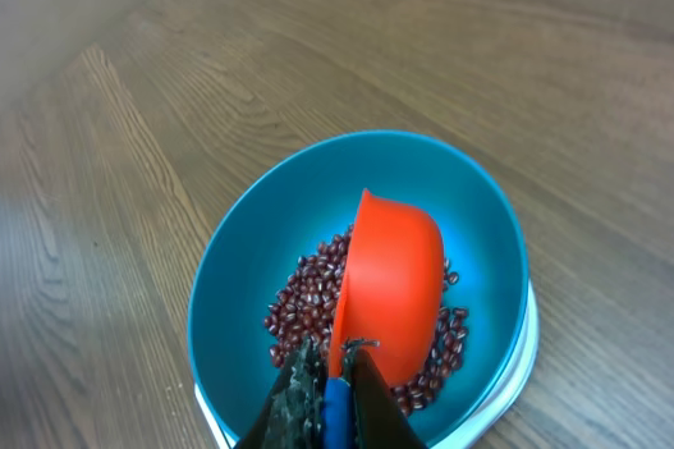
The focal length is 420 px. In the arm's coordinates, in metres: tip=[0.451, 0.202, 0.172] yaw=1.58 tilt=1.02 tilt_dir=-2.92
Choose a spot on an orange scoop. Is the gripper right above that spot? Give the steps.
Orange scoop: at (393, 271)
Where the gripper would land: (427, 425)
Offset right in the picture ~ 0.011 m, ignoring height (the point only appears left of the landing spot because of the viewpoint)
Offset up in the picture ~ 0.028 m
Picture right, in the arm's axes = (cos(yaw), sin(yaw)) = (cos(1.58), sin(1.58)) = (-0.009, 1.000)
Picture up, in the arm's axes = (-sin(yaw), cos(yaw)) = (-1.000, -0.009)
Move = offset right * picture right + offset up * picture up = 0.011 * (-0.009, 1.000) + 0.028 * (-1.000, -0.009) = (-0.028, 0.011) m
New position = tip + move = (0.451, 0.202) + (-0.028, 0.011) = (0.423, 0.213) m
Length of the move = sqrt((-0.028)**2 + 0.011**2) = 0.030 m
Lined up (within 0.02 m)? 0.030 >= 0.02, so no
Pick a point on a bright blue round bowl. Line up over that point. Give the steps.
Bright blue round bowl: at (297, 207)
Where the gripper would land: (427, 425)
Offset right in the picture ~ -0.068 m
Offset up in the picture ~ 0.125 m
Picture right, in the arm's axes = (cos(yaw), sin(yaw)) = (cos(1.58), sin(1.58)) = (-0.009, 1.000)
Picture up, in the arm's axes = (-sin(yaw), cos(yaw)) = (-1.000, -0.009)
Move = offset right * picture right + offset up * picture up = -0.068 * (-0.009, 1.000) + 0.125 * (-1.000, -0.009) = (-0.124, -0.069) m
New position = tip + move = (0.451, 0.202) + (-0.124, -0.069) = (0.327, 0.133) m
Length of the move = sqrt((-0.124)**2 + (-0.069)**2) = 0.142 m
Lined up to begin with (within 0.02 m)? 0.142 >= 0.02, so no
